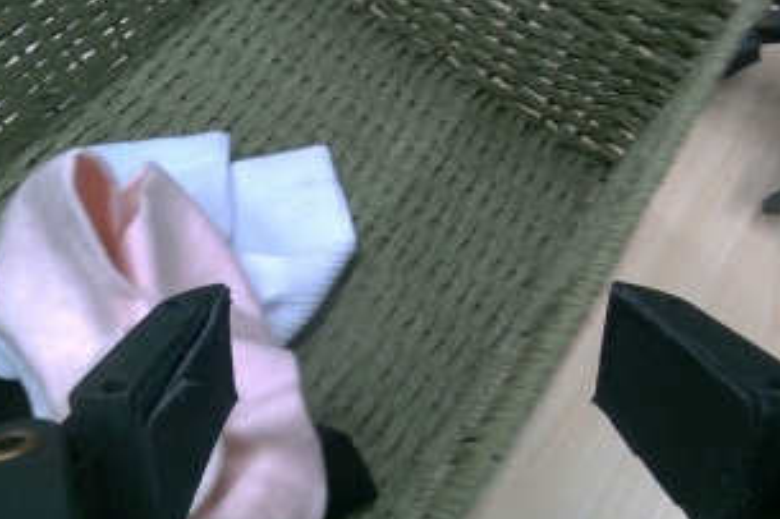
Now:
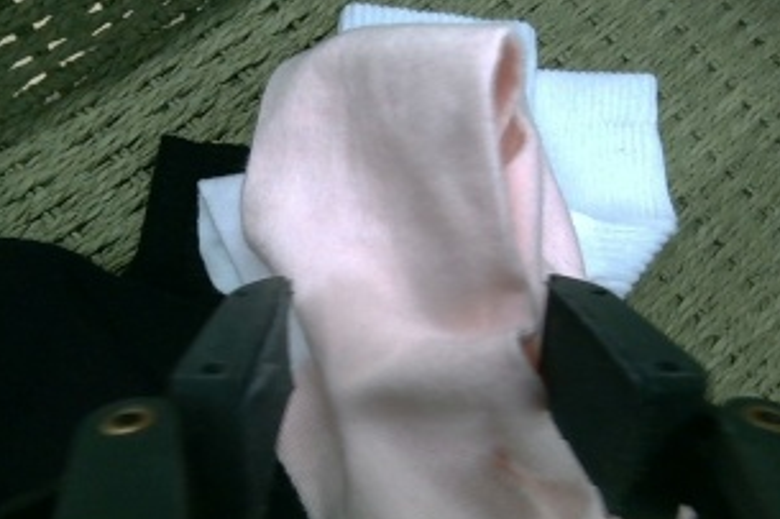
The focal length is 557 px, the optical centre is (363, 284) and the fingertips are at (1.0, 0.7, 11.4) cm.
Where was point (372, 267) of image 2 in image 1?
[71, 317]
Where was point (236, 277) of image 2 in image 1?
[4, 361]
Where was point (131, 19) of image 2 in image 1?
out of view
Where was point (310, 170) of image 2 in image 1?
[30, 266]
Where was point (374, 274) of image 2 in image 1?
[73, 321]
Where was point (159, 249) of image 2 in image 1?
out of view
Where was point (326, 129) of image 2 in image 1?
[35, 236]
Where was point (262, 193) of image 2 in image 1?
out of view
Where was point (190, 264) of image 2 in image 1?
out of view
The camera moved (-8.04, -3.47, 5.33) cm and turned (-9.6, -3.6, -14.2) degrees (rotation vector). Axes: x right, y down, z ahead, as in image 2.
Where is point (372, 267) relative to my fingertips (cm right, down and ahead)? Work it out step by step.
In image 1: (71, 317)
Lens distortion: small
With the camera's turn undone = (71, 317) rotated by (9.6, 3.6, 14.2) degrees = (122, 157)
Disparity in x = 122 - 372 = -250 px
Pixels from centre = 122 - 363 = -241 px
Depth = (focal length * move right - pixels from centre * move ahead) / disparity = (557 * (-8.04) - (-241) * 5.33) / (-250) = (-4478.28 - (-1284.53)) / (-250) = -3193.75 / (-250) = 12.8 cm
Right of the camera = (x - centre x) * depth / focal length = (372 - 363) * 12.8 / 557 = 0.2 cm
Down from the camera = (y - centre y) * depth / focal length = (267 - 284) * 12.8 / 557 = -0.4 cm
From the fingertips = (right, down, depth) - fingertips = (0.2, -0.4, 12.8) - (1.0, 0.7, 11.4) = (-0.8, -1.1, 1.4) cm
If I closed now, would that point be between the fingertips? no
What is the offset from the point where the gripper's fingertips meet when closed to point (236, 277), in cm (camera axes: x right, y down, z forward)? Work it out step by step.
In image 1: (4, 361)
Lens distortion: small
With the camera's turn undone = (4, 361) rotated by (9.6, 3.6, 14.2) degrees = (54, 184)
Disparity in x = 54 - 236 = -182 px
Pixels from centre = 54 - 363 = -309 px
Depth = (focal length * move right - pixels from centre * move ahead) / disparity = (557 * (-8.04) - (-309) * 5.33) / (-182) = (-4478.28 - (-1646.97)) / (-182) = -2831.31 / (-182) = 15.6 cm
Right of the camera = (x - centre x) * depth / focal length = (236 - 363) * 15.6 / 557 = -3.6 cm
Down from the camera = (y - centre y) * depth / focal length = (277 - 284) * 15.6 / 557 = -0.2 cm
From the fingertips = (right, down, depth) - fingertips = (-3.6, -0.2, 15.6) - (1.0, 0.7, 11.4) = (-4.6, -0.9, 4.2) cm
If I closed now, would that point be between the fingertips? no
